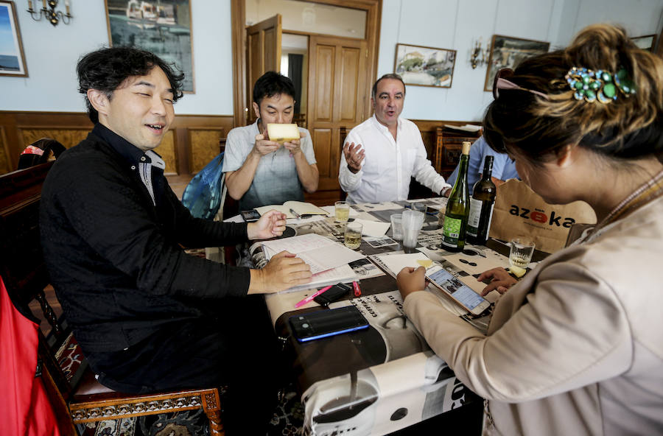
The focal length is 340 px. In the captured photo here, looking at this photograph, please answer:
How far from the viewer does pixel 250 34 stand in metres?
4.22

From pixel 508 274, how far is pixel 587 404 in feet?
1.44

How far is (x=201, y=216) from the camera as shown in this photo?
212cm

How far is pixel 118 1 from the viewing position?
12.2 ft

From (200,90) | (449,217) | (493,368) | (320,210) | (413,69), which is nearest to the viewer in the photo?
(493,368)

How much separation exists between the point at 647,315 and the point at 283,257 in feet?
2.64

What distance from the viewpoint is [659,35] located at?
429 centimetres

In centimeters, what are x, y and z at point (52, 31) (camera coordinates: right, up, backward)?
(-301, 202, -366)

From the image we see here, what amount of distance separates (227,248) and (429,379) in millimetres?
1574

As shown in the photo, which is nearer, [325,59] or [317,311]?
[317,311]

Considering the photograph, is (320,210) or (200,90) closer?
(320,210)

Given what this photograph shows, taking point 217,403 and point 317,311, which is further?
point 217,403

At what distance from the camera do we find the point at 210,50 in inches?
166

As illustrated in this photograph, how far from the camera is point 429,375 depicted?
0.68m

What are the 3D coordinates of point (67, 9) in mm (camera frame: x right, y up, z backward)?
(-2815, 2219, -3619)

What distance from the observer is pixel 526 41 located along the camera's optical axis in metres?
5.52

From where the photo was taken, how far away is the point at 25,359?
81 centimetres

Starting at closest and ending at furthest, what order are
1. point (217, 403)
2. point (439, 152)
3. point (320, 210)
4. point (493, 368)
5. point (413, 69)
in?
point (493, 368) → point (217, 403) → point (320, 210) → point (439, 152) → point (413, 69)

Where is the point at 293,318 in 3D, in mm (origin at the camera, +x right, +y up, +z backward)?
(-90, -238, -802)

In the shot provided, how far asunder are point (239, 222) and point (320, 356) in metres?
0.97

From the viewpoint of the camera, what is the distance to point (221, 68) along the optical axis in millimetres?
4332

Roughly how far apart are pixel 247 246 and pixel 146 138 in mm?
545

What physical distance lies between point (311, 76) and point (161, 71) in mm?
4127
